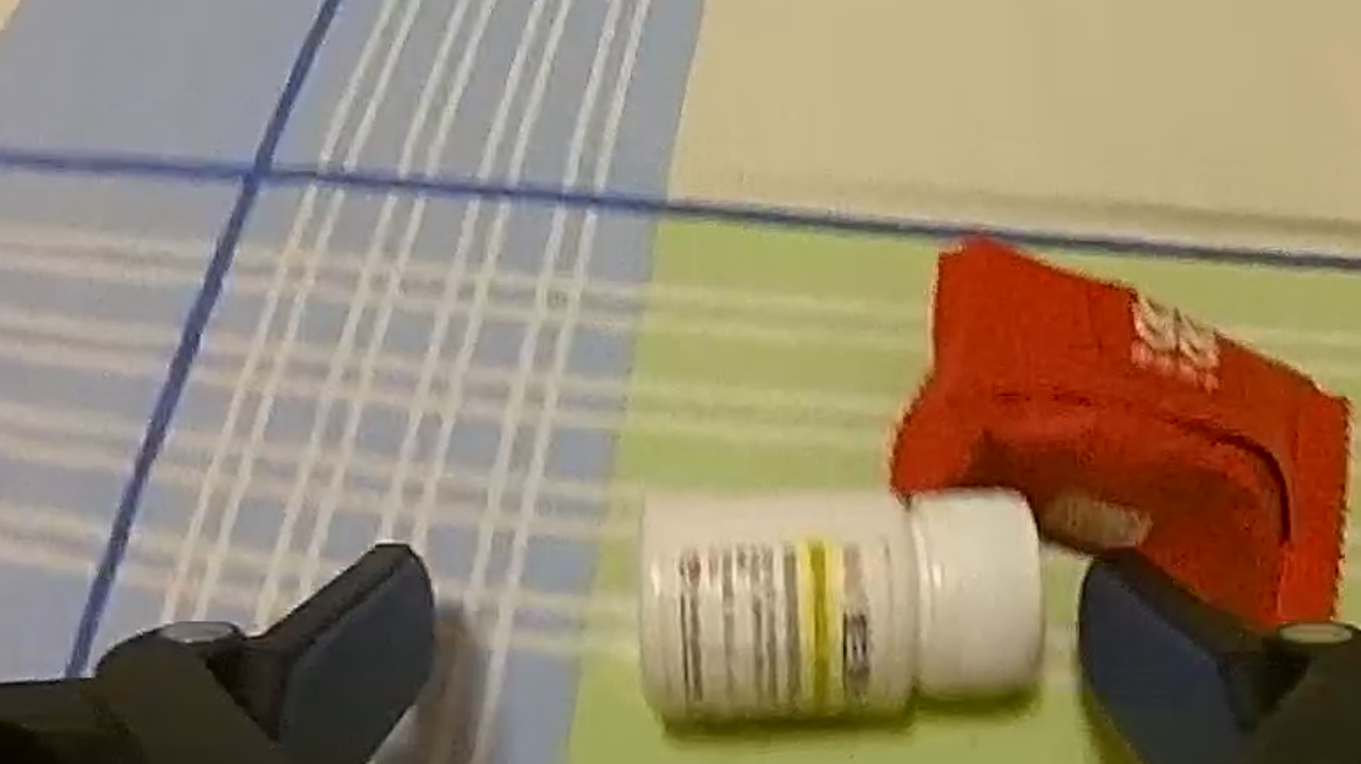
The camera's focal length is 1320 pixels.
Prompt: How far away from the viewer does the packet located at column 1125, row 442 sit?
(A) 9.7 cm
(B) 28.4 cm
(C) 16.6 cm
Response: (C) 16.6 cm

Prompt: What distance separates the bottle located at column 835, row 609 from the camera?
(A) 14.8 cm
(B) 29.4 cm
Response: (A) 14.8 cm

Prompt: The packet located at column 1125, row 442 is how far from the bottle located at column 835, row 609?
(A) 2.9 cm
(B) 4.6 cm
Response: (B) 4.6 cm

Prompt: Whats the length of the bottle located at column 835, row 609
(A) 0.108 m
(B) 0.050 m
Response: (B) 0.050 m

